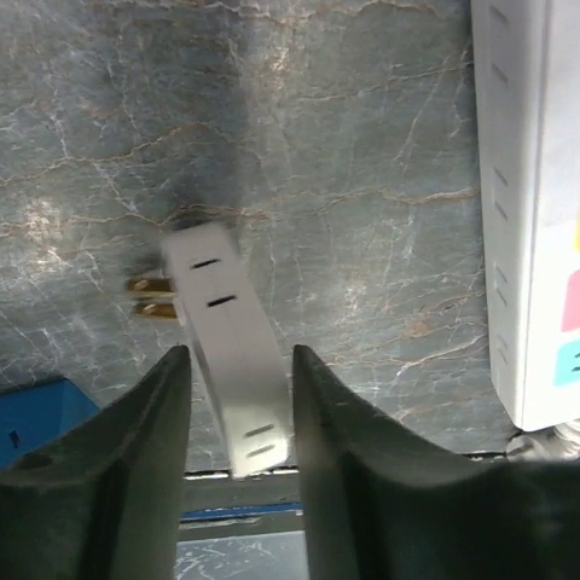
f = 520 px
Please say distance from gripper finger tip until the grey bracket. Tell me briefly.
Around 20 mm, I'd say.
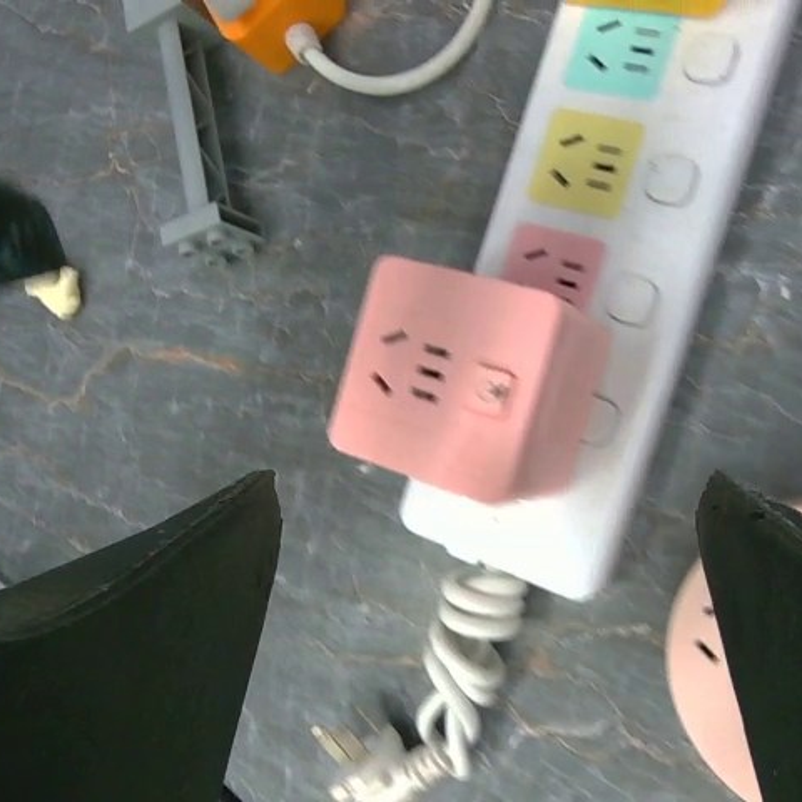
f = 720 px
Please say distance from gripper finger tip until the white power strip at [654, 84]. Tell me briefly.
Around 166 mm, I'd say.
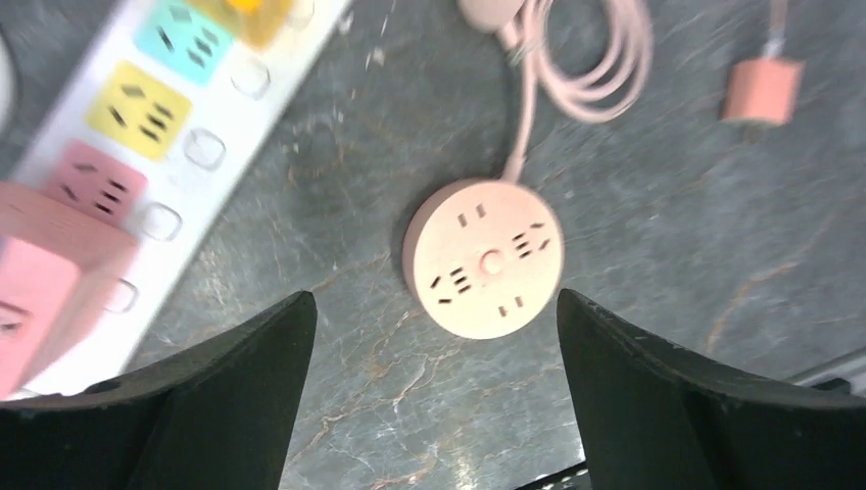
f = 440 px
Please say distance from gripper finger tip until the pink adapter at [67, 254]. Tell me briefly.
Around 134 mm, I'd say.
